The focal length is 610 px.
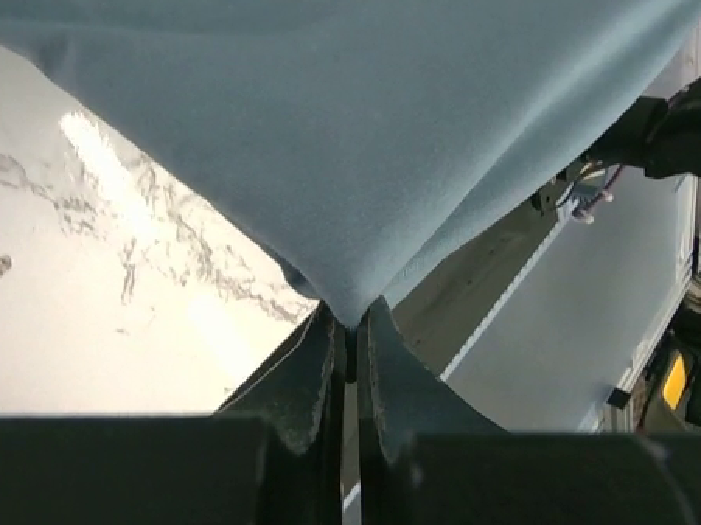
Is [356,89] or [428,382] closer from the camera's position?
[428,382]

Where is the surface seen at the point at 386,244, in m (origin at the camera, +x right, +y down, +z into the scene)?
(0.008, -0.004, 0.135)

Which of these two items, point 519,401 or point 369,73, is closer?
point 369,73

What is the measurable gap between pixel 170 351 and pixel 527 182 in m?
0.20

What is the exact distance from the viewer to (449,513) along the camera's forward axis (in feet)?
0.10

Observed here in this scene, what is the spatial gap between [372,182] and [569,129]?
0.281 feet

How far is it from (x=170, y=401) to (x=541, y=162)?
0.22 meters

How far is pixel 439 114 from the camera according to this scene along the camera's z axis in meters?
0.16

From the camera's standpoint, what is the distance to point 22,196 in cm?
22.8

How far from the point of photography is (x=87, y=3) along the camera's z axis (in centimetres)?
17.4

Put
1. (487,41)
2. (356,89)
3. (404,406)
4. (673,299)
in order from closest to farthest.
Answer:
1. (404,406)
2. (356,89)
3. (487,41)
4. (673,299)

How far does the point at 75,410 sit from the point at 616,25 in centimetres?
26.6

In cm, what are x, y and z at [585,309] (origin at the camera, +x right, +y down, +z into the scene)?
(27.0, 5.4, 70.1)

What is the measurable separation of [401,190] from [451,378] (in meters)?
0.39

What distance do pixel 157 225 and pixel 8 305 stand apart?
0.07 meters

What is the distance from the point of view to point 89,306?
10.32 inches

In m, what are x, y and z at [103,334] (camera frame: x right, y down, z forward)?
(-0.108, 0.031, 0.270)

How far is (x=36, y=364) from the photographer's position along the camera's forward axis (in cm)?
25.3

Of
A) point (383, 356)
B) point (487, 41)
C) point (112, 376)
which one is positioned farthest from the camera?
point (112, 376)

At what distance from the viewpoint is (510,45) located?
0.18 m

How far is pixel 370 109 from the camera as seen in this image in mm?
151

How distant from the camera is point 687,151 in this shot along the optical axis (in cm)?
46.5

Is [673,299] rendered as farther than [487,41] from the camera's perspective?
Yes
